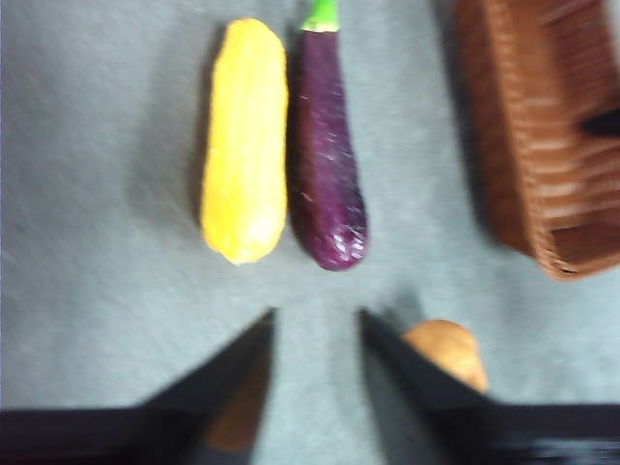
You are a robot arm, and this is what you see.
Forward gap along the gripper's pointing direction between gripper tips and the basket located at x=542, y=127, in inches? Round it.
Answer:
13in
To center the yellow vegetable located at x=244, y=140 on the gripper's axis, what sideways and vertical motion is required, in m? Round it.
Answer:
Left: 0.04m, then up: 0.04m
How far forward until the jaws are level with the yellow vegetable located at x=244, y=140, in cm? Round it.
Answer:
10cm
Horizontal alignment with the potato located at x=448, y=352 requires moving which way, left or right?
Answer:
Right
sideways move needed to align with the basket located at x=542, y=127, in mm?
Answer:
Right: 221mm
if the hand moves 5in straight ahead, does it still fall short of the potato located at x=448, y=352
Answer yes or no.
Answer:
No
